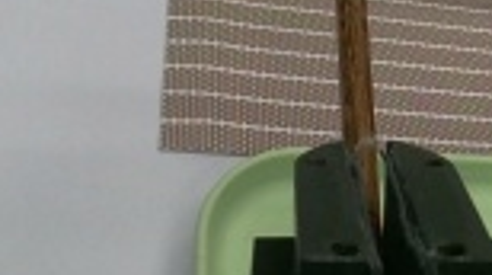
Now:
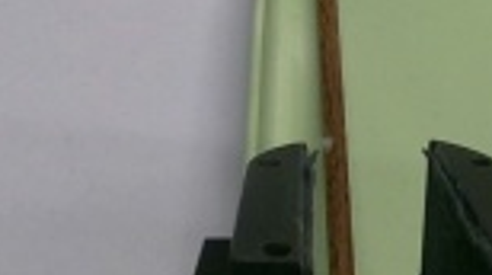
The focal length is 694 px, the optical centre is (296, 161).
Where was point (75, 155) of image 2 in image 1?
out of view
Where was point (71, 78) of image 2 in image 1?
out of view
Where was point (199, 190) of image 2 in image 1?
out of view
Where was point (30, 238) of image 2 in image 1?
out of view
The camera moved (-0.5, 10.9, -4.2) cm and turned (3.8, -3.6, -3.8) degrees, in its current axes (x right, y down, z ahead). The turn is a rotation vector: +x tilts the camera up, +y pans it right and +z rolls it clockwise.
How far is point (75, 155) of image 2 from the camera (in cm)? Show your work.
In image 1: out of view, so can't triangulate
Depth by eye ≈ 17.9 cm
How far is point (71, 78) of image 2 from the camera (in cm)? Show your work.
In image 1: out of view, so can't triangulate
Depth by eye ≈ 19.6 cm
